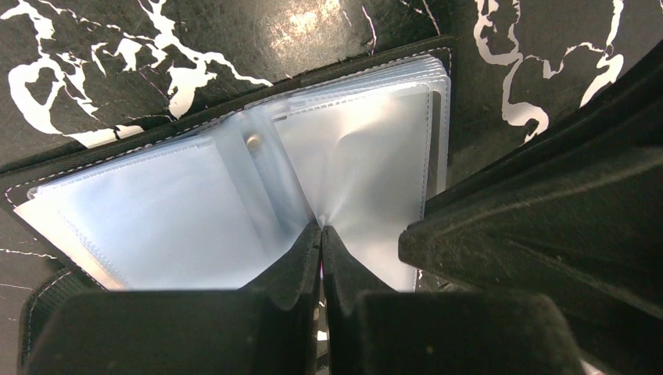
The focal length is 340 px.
**Question:** Which is nearer to the camera, would you say: point x=352, y=224 or point x=64, y=44?
(1) point x=352, y=224
(2) point x=64, y=44
**Answer:** 2

**Question:** Nearer to camera: point x=71, y=269, or point x=587, y=351?
(1) point x=71, y=269
(2) point x=587, y=351
**Answer:** 2

**Question:** Identify the one closer to the camera: point x=628, y=104 or point x=36, y=273.
(1) point x=36, y=273
(2) point x=628, y=104
**Answer:** 2

